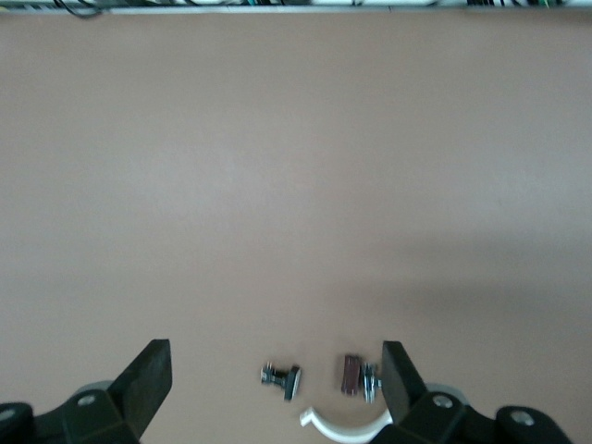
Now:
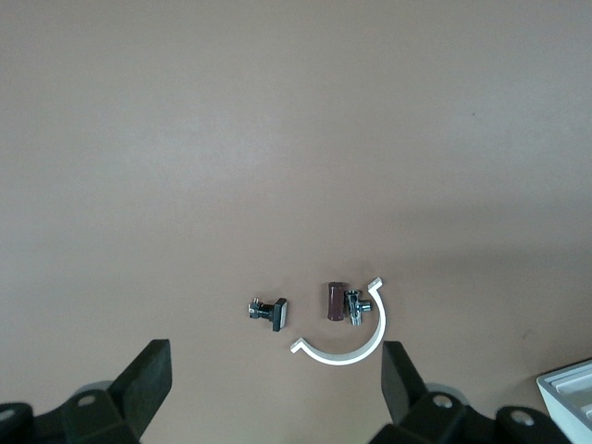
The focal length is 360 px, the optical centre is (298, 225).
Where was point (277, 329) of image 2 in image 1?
[289, 398]
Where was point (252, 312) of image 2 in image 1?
[264, 376]
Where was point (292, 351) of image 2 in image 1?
[302, 423]
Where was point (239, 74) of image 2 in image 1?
[276, 143]
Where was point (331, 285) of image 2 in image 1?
[347, 356]
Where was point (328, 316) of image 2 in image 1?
[342, 389]
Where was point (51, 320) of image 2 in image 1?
[55, 366]
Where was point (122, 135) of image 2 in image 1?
[155, 189]
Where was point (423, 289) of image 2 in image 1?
[439, 369]
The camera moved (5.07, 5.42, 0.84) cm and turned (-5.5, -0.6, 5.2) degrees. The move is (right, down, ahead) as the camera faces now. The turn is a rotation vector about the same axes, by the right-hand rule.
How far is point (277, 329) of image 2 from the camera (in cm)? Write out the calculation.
Same point in image 1: (289, 398)
Lens distortion: small
With the camera's turn undone = (289, 398) rotated by (5.5, 0.6, -5.2) degrees = (307, 357)
Shift in x = 307 - 277 = 30 px
Pixels from centre = 307 - 298 = 9 px
Depth = (focal length · move right - pixels from centre · move ahead) / shift = (360 · 5.07 - 9 · 0.84) / 30 = (1825.2 - 7.56) / 30 = 1817.64 / 30 = 60.6 cm
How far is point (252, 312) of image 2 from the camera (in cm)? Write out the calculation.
Same point in image 1: (264, 376)
Lens distortion: small
With the camera's turn undone = (264, 376) rotated by (5.5, 0.6, -5.2) degrees = (281, 339)
Shift in x = 281 - 252 = 29 px
Pixels from centre = 281 - 298 = -17 px
Depth = (focal length · move right - pixels from centre · move ahead) / shift = (360 · 5.07 - (-17) · 0.84) / 29 = (1825.2 - (-14.28)) / 29 = 1839.48 / 29 = 63.4 cm
